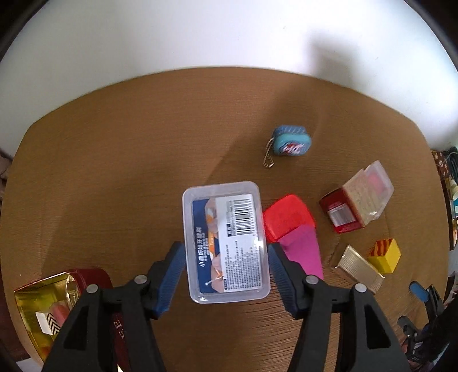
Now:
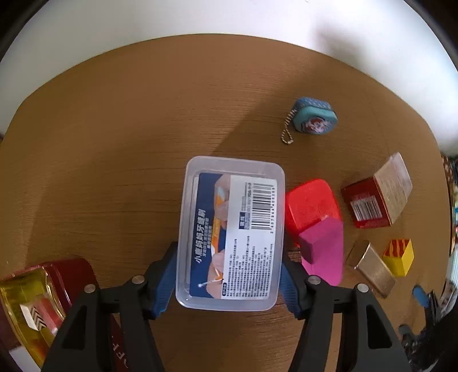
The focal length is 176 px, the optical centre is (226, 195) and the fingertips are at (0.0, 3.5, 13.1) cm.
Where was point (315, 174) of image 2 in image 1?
[294, 190]
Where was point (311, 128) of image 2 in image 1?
[288, 151]
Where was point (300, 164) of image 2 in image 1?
[280, 183]
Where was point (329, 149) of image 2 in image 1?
[307, 168]
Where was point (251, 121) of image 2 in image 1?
[237, 151]
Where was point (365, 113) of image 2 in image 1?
[346, 130]
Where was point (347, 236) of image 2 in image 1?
[327, 241]
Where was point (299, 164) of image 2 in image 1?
[279, 183]
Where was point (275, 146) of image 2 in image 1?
[258, 170]
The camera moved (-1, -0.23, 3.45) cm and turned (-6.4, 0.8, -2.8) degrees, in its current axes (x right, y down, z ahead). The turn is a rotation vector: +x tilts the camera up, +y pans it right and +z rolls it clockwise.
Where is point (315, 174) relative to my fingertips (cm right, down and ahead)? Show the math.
Same point in image 1: (294, 190)
Lens distortion: too large to triangulate
Depth by eye ≈ 14.4 cm
Right of the camera ≈ 8.1 cm
Down from the camera ≈ -1.9 cm
From the fingertips = (right, down, depth) − fingertips = (8.1, -1.9, 14.4) − (0.0, 3.5, 13.1) = (8.1, -5.4, 1.3) cm
Would the fingertips close on that exact spot? no
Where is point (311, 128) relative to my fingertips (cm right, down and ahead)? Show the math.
Same point in image 1: (288, 151)
Lens distortion: too large to triangulate
Depth by eye ≈ 14.1 cm
Right of the camera ≈ 7.9 cm
Down from the camera ≈ -6.2 cm
From the fingertips = (right, down, depth) − fingertips = (7.9, -6.2, 14.1) − (0.0, 3.5, 13.1) = (7.9, -9.7, 1.0) cm
Would the fingertips close on that exact spot? no
